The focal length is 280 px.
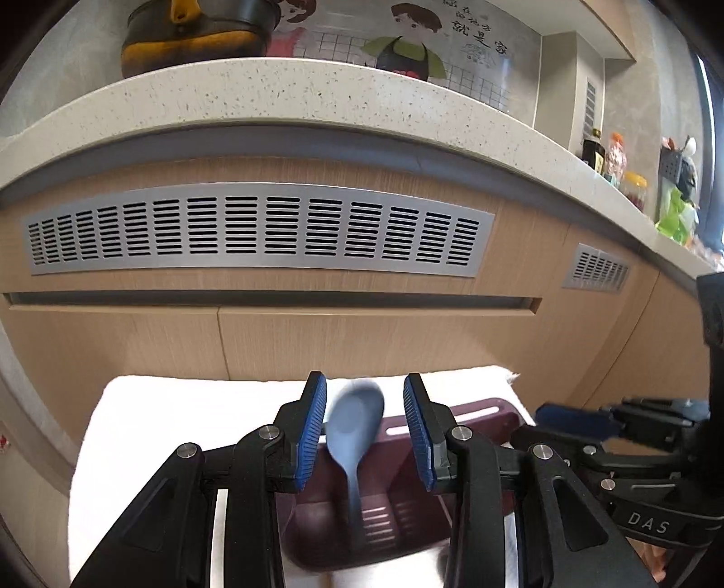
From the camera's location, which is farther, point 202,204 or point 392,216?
point 392,216

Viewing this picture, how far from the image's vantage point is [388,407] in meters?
0.32

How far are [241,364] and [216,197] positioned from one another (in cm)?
19.3

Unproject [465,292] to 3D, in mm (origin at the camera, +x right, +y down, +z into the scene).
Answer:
(124, -16, 320)

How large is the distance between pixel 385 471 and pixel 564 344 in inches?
19.21

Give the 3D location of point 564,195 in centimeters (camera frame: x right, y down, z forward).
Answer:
(25.2, -13.8, 26.0)

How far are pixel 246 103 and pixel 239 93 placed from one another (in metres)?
0.01

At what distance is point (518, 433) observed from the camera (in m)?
0.13

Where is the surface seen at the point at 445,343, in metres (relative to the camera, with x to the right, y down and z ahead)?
(0.109, 0.050, 0.357)

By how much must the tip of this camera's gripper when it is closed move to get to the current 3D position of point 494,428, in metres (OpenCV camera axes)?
(0.107, 0.064, 0.061)

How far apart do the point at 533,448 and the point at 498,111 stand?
268 millimetres

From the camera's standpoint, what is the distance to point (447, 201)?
10.07 inches

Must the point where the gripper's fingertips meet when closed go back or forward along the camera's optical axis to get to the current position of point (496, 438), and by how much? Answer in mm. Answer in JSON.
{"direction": "forward", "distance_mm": 67}

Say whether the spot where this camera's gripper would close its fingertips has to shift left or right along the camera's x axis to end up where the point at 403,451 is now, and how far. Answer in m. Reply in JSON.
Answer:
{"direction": "right", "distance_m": 0.028}

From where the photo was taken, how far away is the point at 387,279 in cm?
28.8

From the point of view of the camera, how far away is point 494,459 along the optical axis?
2.47 inches

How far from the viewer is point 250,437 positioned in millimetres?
75

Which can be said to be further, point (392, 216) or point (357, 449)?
point (392, 216)

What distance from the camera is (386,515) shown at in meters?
0.19

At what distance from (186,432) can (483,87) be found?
111.1cm

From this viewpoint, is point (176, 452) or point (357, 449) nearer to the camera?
point (176, 452)

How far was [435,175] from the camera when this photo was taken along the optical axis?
239 mm

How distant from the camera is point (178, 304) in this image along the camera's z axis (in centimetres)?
25.7

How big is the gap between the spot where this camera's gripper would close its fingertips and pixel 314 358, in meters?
0.20

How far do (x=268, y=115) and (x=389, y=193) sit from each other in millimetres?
129

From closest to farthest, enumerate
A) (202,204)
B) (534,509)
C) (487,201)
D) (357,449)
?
(534,509) < (357,449) < (202,204) < (487,201)

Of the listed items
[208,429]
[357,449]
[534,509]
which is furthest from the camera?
[208,429]
